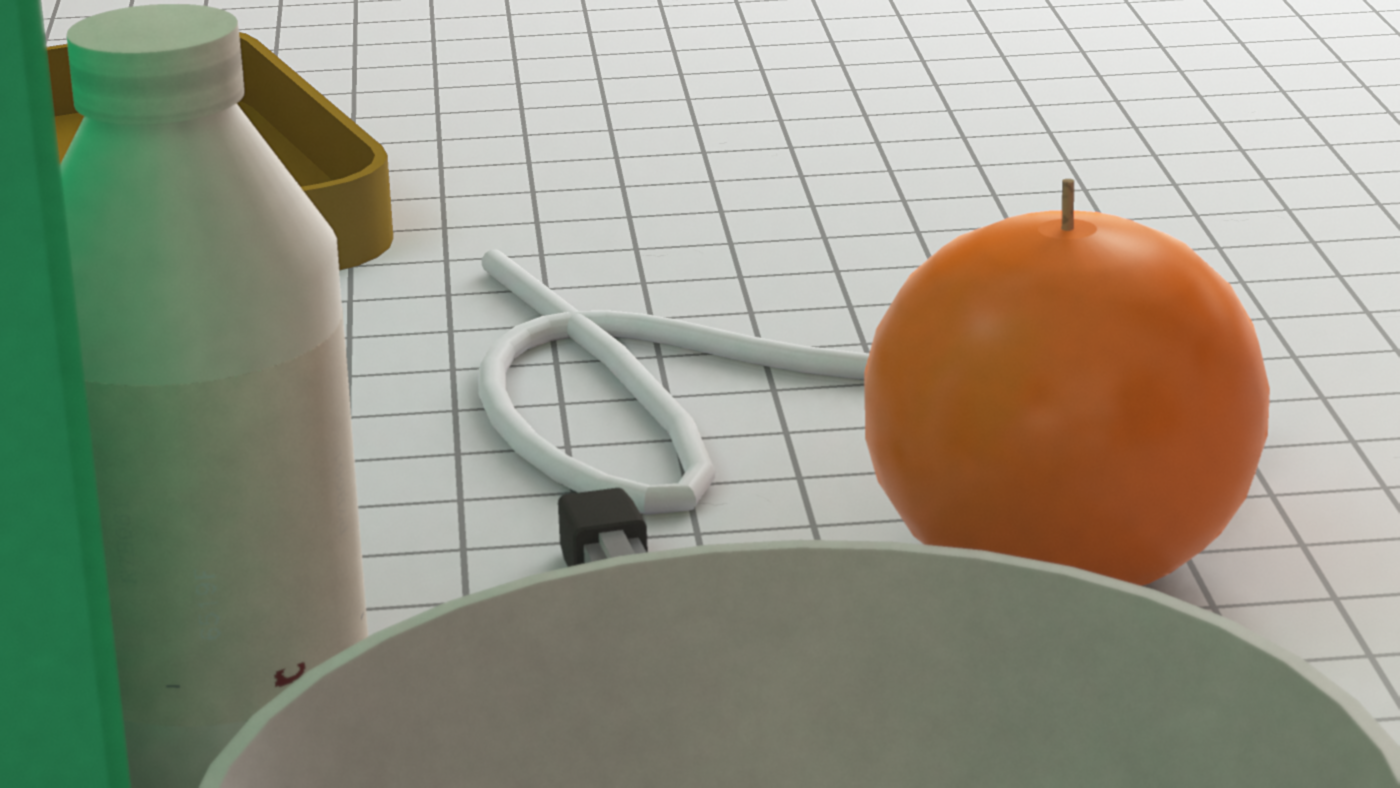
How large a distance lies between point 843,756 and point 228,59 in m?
0.162

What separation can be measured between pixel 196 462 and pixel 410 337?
0.235 meters

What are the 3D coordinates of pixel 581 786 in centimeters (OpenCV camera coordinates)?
(-2.0, 6.5, 52.9)

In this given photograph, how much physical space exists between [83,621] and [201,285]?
16.4cm

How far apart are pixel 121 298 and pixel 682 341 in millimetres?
247

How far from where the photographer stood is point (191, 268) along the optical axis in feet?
1.835

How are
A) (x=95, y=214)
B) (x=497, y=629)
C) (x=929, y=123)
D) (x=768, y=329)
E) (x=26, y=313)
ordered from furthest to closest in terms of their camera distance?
1. (x=929, y=123)
2. (x=768, y=329)
3. (x=95, y=214)
4. (x=497, y=629)
5. (x=26, y=313)

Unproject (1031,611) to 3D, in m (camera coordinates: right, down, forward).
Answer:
(0.054, 0.036, 0.527)

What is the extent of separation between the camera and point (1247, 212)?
86.7 cm

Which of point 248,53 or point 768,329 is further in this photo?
point 248,53

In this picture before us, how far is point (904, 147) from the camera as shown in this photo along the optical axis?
0.925m

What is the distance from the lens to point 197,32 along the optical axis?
564 millimetres

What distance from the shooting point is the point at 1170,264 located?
24.98 inches

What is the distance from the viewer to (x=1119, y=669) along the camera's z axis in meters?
0.520

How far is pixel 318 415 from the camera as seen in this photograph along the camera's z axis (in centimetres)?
58.1

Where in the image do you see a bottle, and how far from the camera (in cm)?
(205, 388), 56.4 cm

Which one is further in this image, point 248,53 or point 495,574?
point 248,53

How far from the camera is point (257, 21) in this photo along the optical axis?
1.062 meters
